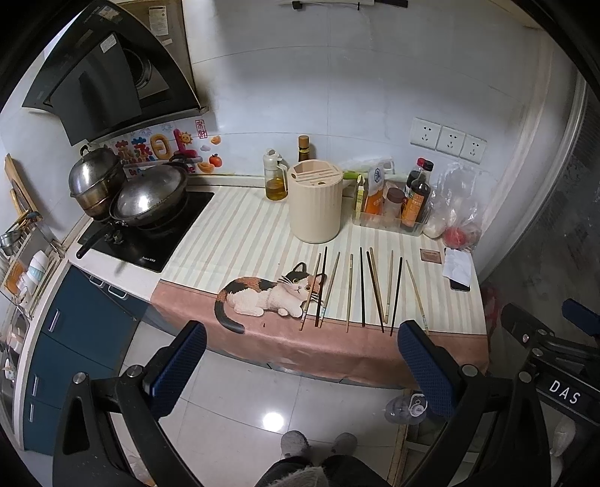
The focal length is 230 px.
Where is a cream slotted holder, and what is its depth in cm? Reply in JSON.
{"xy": [316, 200], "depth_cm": 55.0}
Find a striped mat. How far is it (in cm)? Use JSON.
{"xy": [232, 231], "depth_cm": 71.4}
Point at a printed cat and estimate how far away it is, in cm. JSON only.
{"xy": [270, 292], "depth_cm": 57.2}
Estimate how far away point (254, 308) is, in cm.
54.3
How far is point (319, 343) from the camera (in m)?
0.486
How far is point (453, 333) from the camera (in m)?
0.474
